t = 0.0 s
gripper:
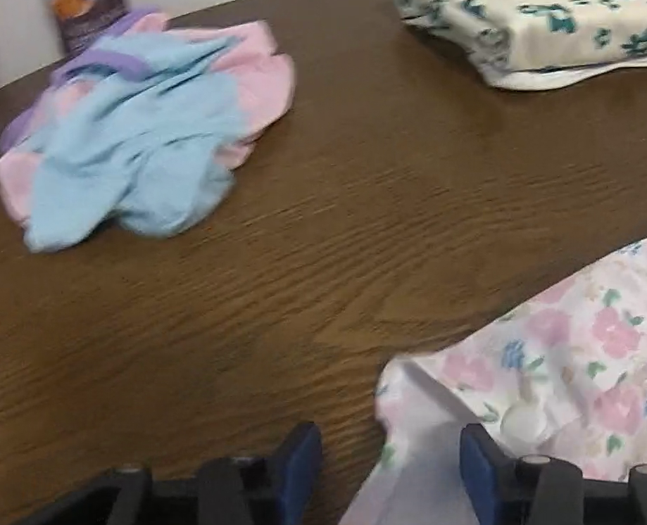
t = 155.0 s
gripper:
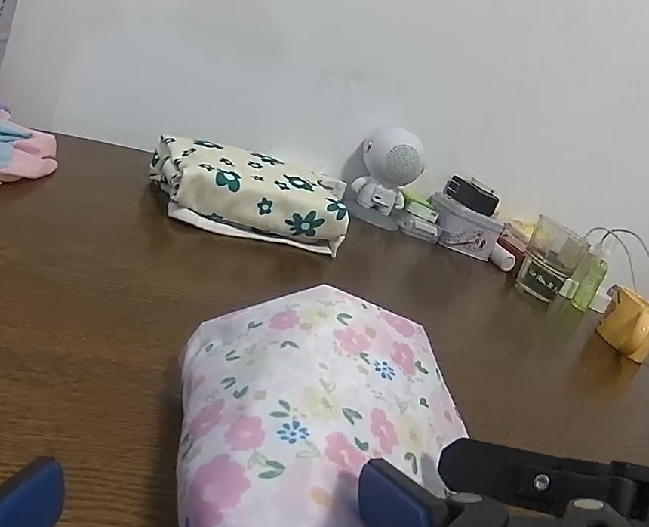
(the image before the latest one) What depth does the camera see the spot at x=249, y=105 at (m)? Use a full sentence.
The distance between the lens and the spot at x=249, y=105 is 0.272 metres.
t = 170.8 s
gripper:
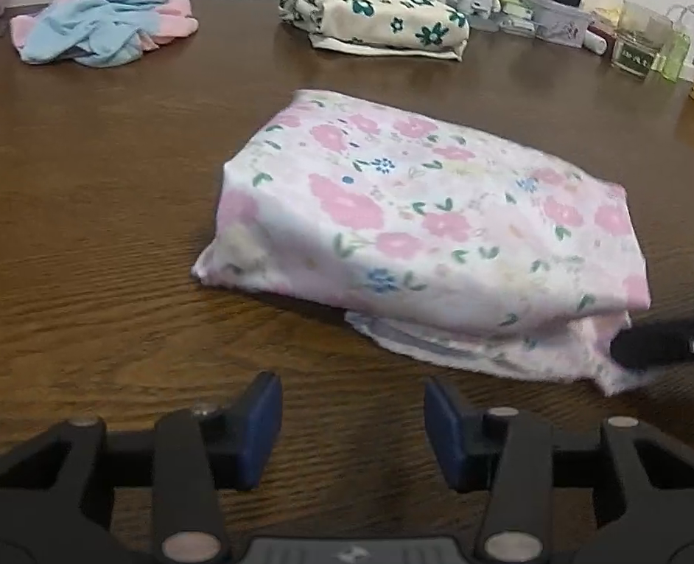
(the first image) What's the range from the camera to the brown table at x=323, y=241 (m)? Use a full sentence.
The z-distance from the camera to the brown table at x=323, y=241 is 0.224 metres.
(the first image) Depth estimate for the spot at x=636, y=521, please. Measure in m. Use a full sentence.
The spot at x=636, y=521 lies at roughly 0.071 metres from the camera.
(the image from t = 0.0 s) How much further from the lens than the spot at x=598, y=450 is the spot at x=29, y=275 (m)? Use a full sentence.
The extra depth of the spot at x=29, y=275 over the spot at x=598, y=450 is 0.091 metres.
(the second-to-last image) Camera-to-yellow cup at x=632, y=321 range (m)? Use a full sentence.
The z-distance from the camera to the yellow cup at x=632, y=321 is 0.708 metres.
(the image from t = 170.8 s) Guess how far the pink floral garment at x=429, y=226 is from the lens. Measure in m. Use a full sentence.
The pink floral garment at x=429, y=226 lies at roughly 0.189 metres from the camera.
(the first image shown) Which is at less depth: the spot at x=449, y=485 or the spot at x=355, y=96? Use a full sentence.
Comparing the spot at x=449, y=485 and the spot at x=355, y=96, the smaller distance from the camera belongs to the spot at x=449, y=485.
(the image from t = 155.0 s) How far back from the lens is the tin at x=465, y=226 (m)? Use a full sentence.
The distance between the lens and the tin at x=465, y=226 is 0.806 metres.
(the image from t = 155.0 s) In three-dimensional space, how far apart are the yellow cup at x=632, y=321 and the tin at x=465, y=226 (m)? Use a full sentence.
From the yellow cup at x=632, y=321 to the tin at x=465, y=226 it is 0.281 metres.
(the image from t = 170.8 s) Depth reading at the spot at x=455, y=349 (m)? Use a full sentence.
Looking through the camera, the spot at x=455, y=349 is about 0.211 metres away.
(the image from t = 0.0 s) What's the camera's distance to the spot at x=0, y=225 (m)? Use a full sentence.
The distance from the camera to the spot at x=0, y=225 is 0.257 metres.
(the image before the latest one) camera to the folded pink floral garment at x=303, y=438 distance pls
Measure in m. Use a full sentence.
Measured from the camera, the folded pink floral garment at x=303, y=438 is 0.169 metres away.
